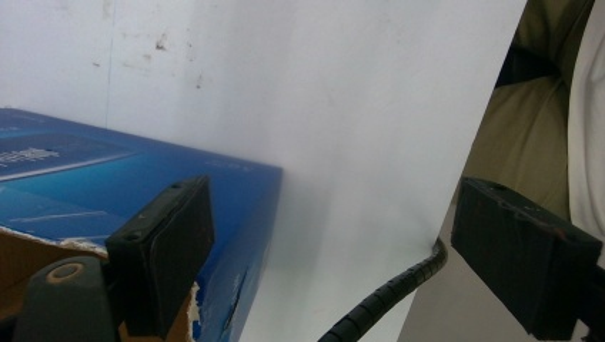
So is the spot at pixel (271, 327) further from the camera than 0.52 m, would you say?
No
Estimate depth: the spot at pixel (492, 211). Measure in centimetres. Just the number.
8.2
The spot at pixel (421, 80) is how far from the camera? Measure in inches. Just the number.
9.2
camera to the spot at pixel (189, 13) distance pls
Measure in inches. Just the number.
9.3
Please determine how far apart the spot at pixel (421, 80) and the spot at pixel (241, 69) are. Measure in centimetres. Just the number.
13.8
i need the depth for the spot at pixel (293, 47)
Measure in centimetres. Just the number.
23.6
